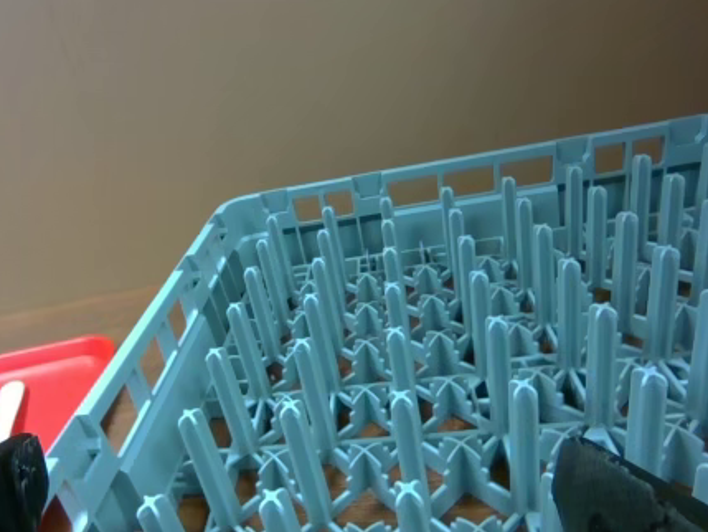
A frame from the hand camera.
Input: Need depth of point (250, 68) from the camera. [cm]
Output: 54.5 cm
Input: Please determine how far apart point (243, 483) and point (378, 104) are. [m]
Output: 0.405 m
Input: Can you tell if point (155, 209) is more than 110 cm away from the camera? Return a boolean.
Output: false
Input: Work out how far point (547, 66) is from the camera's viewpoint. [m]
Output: 0.576 m
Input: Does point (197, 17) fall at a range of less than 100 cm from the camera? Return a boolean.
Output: true
